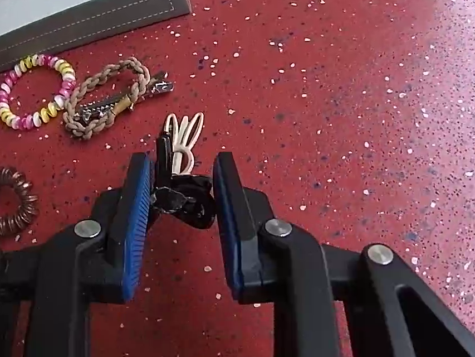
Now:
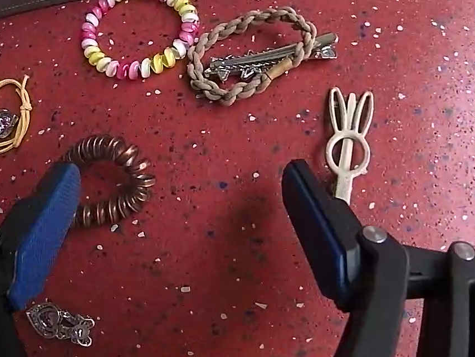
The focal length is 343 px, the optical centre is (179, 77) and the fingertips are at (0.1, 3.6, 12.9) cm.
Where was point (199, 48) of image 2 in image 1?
[72, 99]
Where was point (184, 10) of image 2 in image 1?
[64, 72]
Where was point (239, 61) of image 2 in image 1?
[97, 105]
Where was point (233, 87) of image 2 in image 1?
[90, 124]
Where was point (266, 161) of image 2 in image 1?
[116, 177]
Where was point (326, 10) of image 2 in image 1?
[172, 53]
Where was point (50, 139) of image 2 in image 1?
out of view
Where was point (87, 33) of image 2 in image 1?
[0, 99]
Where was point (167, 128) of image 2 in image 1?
[51, 161]
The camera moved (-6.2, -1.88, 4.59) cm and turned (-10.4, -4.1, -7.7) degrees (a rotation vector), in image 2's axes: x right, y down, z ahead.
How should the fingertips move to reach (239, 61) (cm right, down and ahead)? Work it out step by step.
In image 1: (97, 105)
Lens distortion: small
Corrected for the turn = (97, 105) rotated by (10.4, 4.1, 7.7) degrees = (123, 33)
Parallax in x = 123 - 239 = -116 px
Pixels from centre = 123 - 179 = -56 px
Depth = (focal length * move right - pixels from centre * move ahead) / parallax = (343 * (-6.2) - (-56) * 4.59) / (-116) = (-2126.6 - (-257.04)) / (-116) = -1869.56 / (-116) = 16.1 cm
Right of the camera = (x - centre x) * depth / focal length = (239 - 179) * 16.1 / 343 = 2.8 cm
Down from the camera = (y - centre y) * depth / focal length = (61 - 77) * 16.1 / 343 = -0.8 cm
From the fingertips = (right, down, depth) - fingertips = (2.8, -0.8, 16.1) - (0.1, 3.6, 12.9) = (2.7, -4.4, 3.2) cm
Between the fingers? no
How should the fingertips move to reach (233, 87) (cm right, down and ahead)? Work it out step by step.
In image 1: (90, 124)
Lens distortion: small
Corrected for the turn = (90, 124) rotated by (10.4, 4.1, 7.7) degrees = (115, 51)
Parallax in x = 115 - 233 = -118 px
Pixels from centre = 115 - 179 = -64 px
Depth = (focal length * move right - pixels from centre * move ahead) / parallax = (343 * (-6.2) - (-64) * 4.59) / (-118) = (-2126.6 - (-293.76)) / (-118) = -1832.84 / (-118) = 15.5 cm
Right of the camera = (x - centre x) * depth / focal length = (233 - 179) * 15.5 / 343 = 2.4 cm
Down from the camera = (y - centre y) * depth / focal length = (87 - 77) * 15.5 / 343 = 0.5 cm
From the fingertips = (right, down, depth) - fingertips = (2.4, 0.5, 15.5) - (0.1, 3.6, 12.9) = (2.3, -3.1, 2.6) cm
Between the fingers? no
